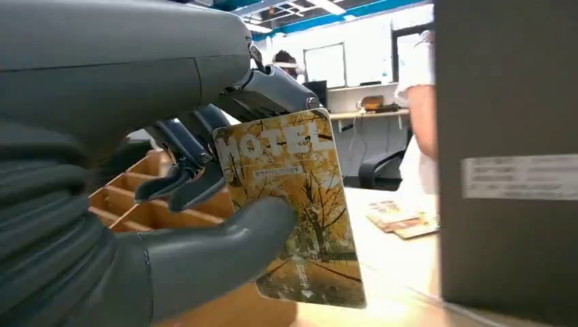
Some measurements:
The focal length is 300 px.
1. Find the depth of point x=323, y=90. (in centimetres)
306 cm
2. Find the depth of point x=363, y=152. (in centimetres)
294 cm
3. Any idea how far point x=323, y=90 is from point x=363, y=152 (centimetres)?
76 cm
